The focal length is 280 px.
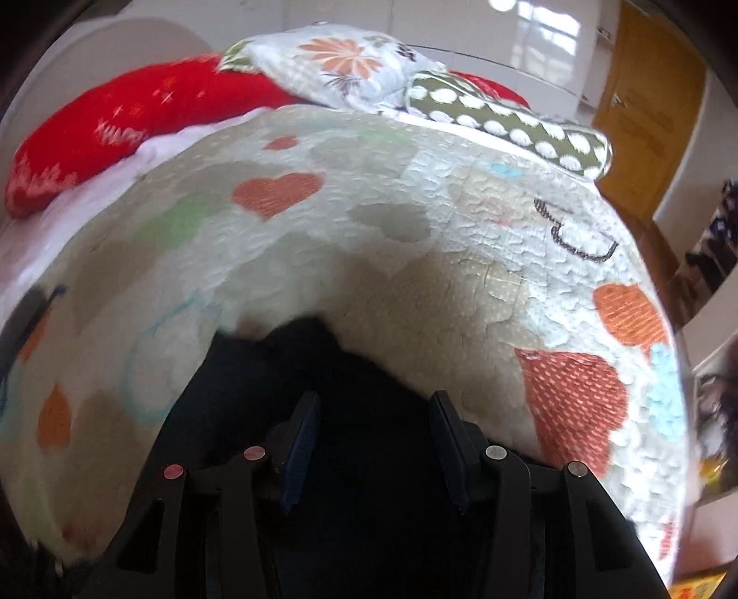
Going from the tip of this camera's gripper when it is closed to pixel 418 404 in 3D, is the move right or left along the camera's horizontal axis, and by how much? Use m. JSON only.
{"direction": "right", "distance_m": 0.021}

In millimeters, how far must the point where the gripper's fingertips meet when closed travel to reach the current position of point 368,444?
20

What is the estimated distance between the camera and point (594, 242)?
0.743 ft

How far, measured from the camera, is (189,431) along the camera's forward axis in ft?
0.339

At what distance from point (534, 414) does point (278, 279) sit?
0.172 metres

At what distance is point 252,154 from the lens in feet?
0.976

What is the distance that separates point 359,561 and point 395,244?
0.629 ft

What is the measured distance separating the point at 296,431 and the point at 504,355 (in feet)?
0.390

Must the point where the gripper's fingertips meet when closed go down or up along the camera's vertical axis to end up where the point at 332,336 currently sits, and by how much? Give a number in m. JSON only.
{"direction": "up", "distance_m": 0.032}

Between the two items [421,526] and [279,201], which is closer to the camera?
[421,526]

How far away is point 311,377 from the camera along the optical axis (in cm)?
13.3

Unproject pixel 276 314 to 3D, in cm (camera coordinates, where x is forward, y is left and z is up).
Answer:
(15.9, 5.4, 0.7)

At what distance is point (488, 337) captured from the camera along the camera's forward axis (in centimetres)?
15.6

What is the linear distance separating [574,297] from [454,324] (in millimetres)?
107

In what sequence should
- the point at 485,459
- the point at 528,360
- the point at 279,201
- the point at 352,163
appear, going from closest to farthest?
the point at 485,459 < the point at 528,360 < the point at 279,201 < the point at 352,163

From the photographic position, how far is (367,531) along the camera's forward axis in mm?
93

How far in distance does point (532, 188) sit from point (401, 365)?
298 mm

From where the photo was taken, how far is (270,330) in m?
0.152

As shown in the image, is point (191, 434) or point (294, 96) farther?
point (294, 96)

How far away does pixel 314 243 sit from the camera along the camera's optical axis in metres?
0.197

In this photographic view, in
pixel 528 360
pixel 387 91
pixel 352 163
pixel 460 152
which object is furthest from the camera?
pixel 387 91

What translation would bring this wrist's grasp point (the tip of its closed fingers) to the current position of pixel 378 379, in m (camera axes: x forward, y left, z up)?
(0.008, -0.003, 0.011)

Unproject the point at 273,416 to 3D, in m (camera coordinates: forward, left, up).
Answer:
(0.117, 0.043, -0.040)

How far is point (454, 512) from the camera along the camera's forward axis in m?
0.098

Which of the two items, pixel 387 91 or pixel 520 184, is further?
pixel 387 91

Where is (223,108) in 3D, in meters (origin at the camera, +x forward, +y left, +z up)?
(0.428, 0.326, 0.485)

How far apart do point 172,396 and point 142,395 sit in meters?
0.024
